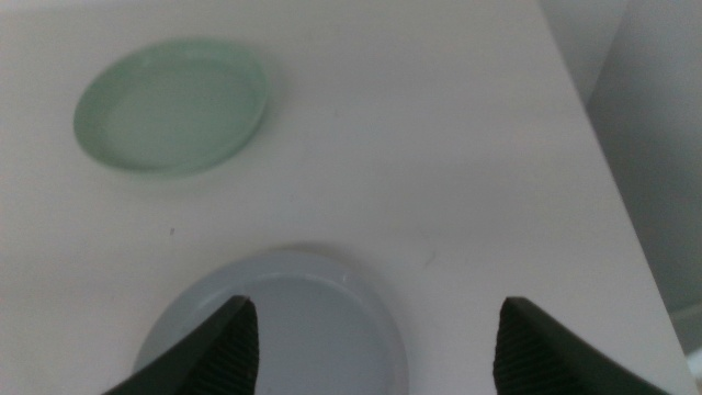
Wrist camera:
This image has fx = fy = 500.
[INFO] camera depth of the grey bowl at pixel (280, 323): 36.9 centimetres
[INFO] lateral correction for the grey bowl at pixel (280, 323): left by 6.0 centimetres
